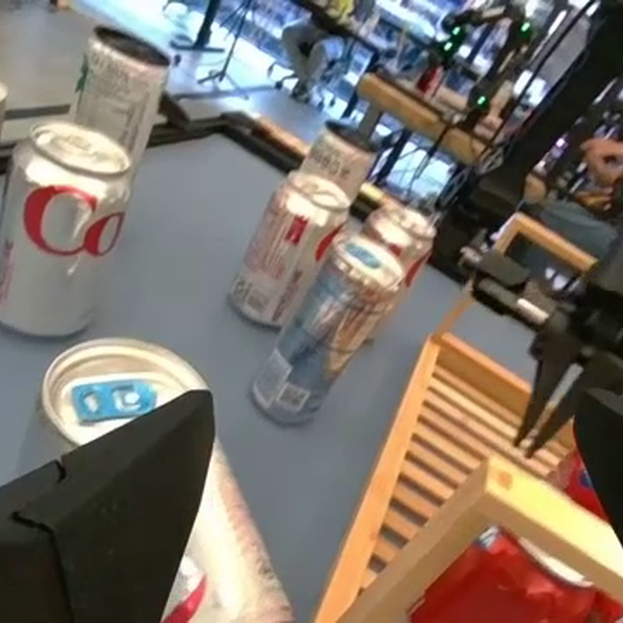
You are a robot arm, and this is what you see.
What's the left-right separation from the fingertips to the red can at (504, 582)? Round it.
right 6 cm
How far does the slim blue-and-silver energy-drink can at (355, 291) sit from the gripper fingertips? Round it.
24 cm
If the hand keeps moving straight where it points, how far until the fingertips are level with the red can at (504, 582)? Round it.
8 cm
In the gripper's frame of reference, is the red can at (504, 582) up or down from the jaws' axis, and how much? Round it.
down 13 cm
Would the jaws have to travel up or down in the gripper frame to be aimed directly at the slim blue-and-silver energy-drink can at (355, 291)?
down
